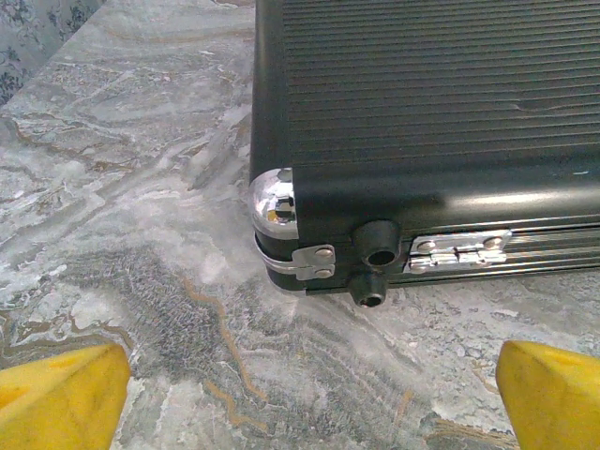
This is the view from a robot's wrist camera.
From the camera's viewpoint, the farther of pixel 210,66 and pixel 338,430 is pixel 210,66.
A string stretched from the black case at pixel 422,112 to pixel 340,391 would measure 10 cm.
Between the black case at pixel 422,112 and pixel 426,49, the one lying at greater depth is pixel 426,49.
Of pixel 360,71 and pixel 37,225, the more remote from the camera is pixel 37,225.
